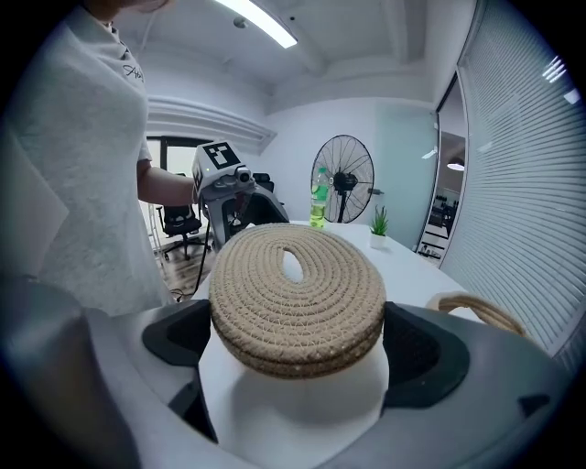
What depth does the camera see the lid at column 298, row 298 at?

It's 3.3 in away.

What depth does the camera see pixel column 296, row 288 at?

It's 3.6 in away.

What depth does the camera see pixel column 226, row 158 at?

It's 8.1 in away.

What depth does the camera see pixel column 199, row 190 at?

It's 7.9 in away.

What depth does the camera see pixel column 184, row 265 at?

It's 60.4 in away.

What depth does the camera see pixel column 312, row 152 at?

It's 84.0 in away.

